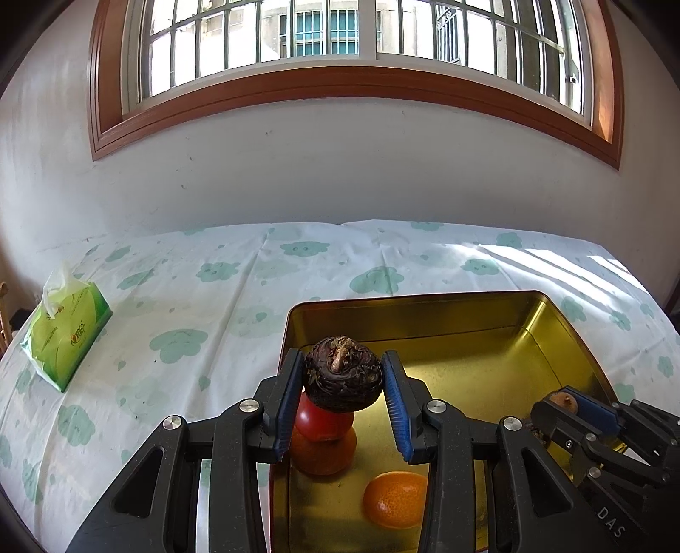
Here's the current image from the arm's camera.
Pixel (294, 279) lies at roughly 30 cm from the camera.
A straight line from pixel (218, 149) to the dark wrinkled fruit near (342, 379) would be 56 cm long.
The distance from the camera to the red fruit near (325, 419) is 11 cm.
